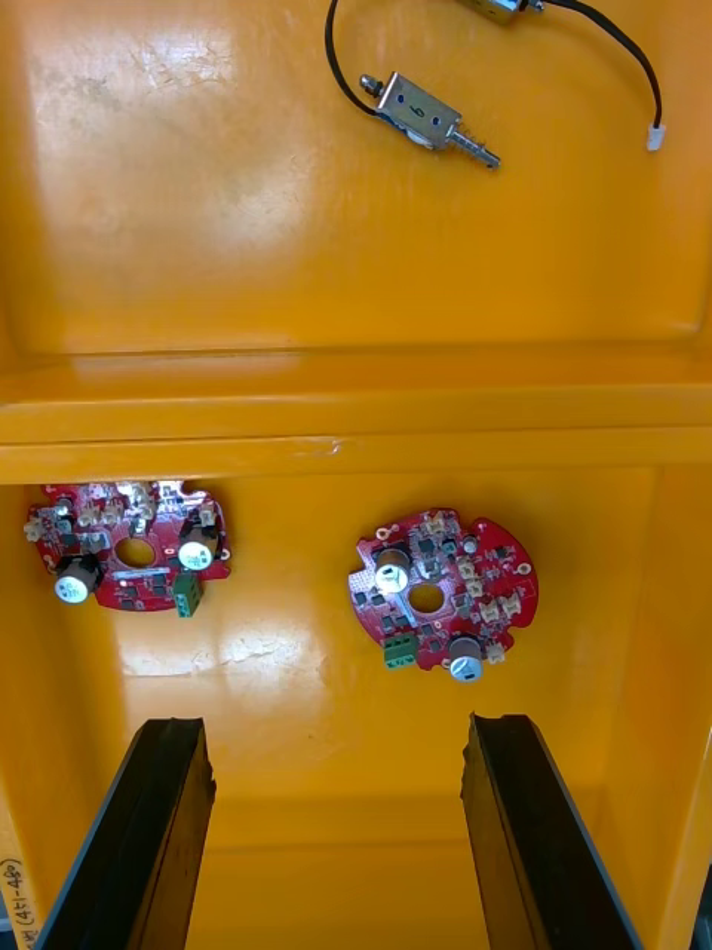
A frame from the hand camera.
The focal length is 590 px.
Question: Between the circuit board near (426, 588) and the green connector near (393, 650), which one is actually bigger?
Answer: circuit board

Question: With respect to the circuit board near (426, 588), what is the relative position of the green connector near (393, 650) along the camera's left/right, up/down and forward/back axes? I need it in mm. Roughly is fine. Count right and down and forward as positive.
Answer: [-16, 32, 3]

